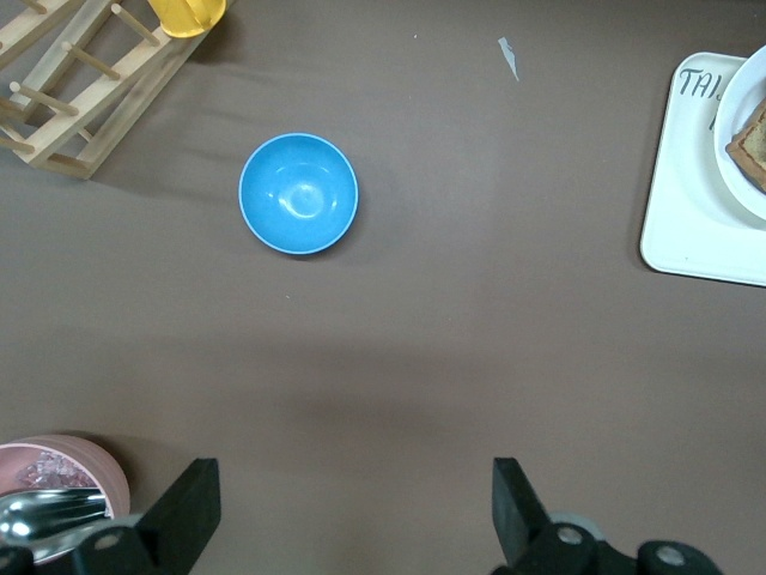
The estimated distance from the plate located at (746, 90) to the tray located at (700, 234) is 180 millimeters.
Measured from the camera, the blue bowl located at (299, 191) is 562 millimeters away.
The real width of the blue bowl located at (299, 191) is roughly 135 millimeters.
